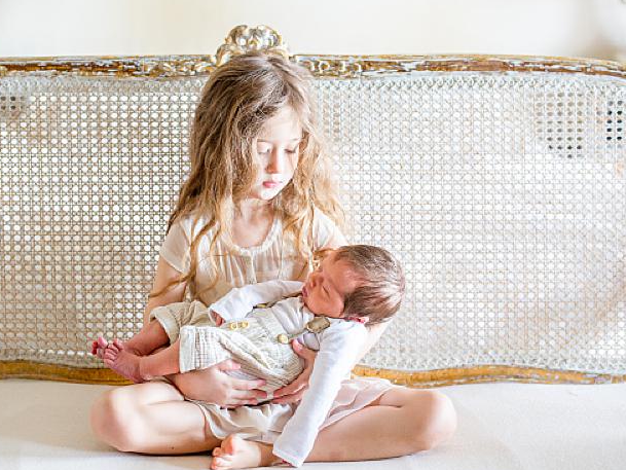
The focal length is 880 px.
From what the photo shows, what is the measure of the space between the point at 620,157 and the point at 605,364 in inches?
16.0

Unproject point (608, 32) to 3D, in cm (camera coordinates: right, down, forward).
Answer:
(115, -79, 350)

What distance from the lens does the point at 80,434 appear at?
141 cm

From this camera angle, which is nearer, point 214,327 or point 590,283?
point 214,327

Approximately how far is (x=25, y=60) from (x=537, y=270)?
42.3 inches

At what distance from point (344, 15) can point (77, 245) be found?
6.58ft

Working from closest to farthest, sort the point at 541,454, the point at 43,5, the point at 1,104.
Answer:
the point at 541,454, the point at 1,104, the point at 43,5

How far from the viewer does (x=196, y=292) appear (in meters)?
1.56

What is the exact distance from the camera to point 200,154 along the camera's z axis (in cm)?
152

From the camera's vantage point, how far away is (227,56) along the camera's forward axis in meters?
1.68

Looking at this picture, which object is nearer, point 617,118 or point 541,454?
point 541,454

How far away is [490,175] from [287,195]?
41 cm

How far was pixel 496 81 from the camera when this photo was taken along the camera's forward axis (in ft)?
5.61

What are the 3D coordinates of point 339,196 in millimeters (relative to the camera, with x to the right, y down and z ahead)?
(51, -73, 1705)

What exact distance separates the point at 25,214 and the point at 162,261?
34 centimetres

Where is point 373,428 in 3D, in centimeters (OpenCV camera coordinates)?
(9, 30, 139)

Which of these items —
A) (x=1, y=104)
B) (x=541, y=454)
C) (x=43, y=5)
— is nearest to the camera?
(x=541, y=454)

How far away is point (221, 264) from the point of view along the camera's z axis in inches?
61.1

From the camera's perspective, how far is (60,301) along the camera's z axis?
1696 mm

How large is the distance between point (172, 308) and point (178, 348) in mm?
114

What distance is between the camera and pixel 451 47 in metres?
3.47

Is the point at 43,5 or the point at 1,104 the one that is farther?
the point at 43,5

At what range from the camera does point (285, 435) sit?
1.33 m
